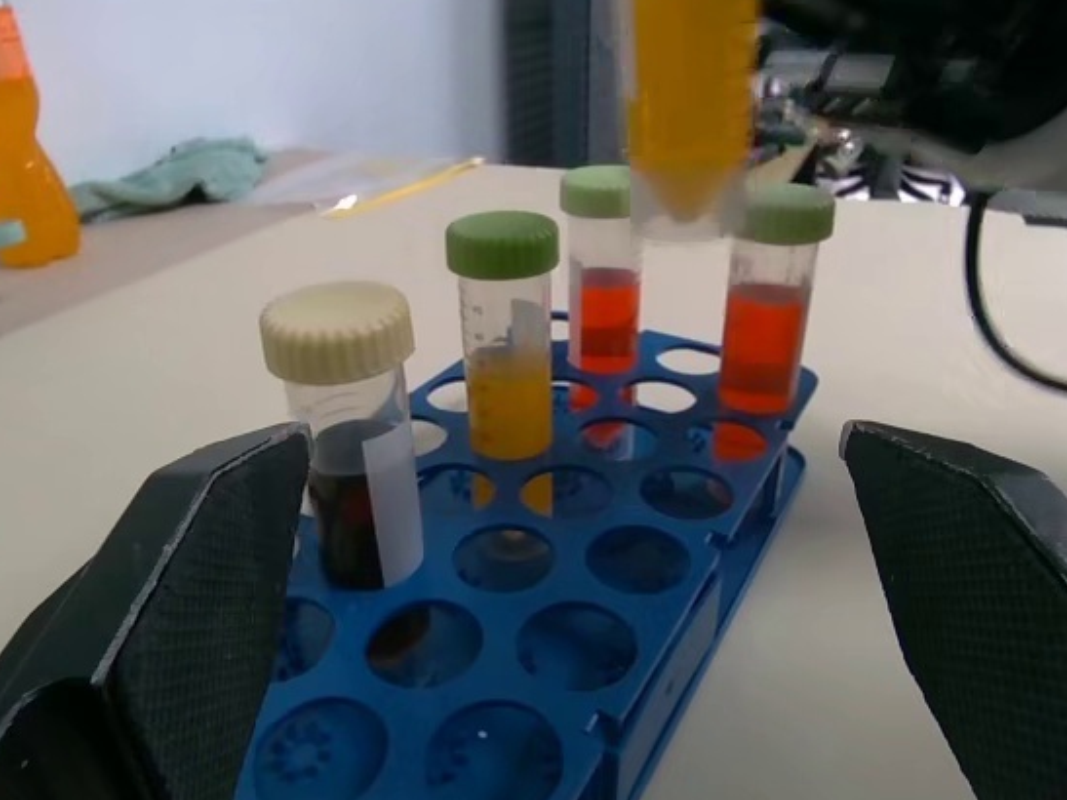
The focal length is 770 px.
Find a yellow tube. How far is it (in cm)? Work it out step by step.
Location: (689, 51)
Edges: (628, 64), (753, 68)
Size in the image = √((753 − 628)² + (68 − 64)²) = 125 px
True size ≈ 2.7 cm
Depth = focal length × true size / size in the image = 770 × 2.7 / 125 = 16.6 cm
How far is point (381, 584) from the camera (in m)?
0.194
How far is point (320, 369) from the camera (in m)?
0.161
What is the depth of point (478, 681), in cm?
16.7
